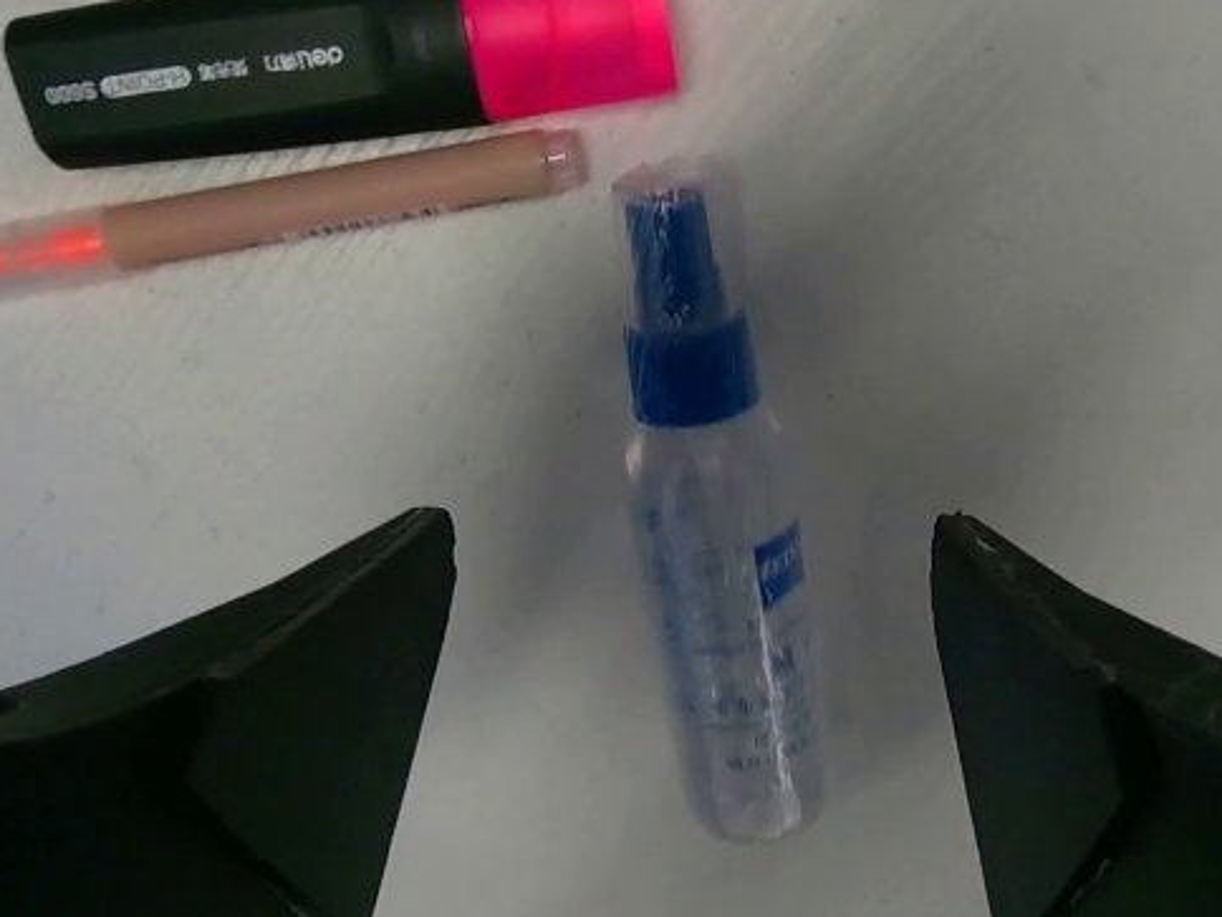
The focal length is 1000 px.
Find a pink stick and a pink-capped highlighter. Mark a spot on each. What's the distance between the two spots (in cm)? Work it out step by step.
Pink stick: pixel (266, 226), depth: about 17.1 cm
Pink-capped highlighter: pixel (339, 51), depth: about 15.5 cm
Difference across the image: about 3.1 cm
Depth difference = 17.1 - 15.5 = 1.6 cm
Distance = sqrt(difference across the image^2 + depth difference^2) = sqrt(3.1^2 + 1.6^2) = 3.5 cm
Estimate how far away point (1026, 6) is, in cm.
17.7
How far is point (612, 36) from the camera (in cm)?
15.9
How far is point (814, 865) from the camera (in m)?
0.243
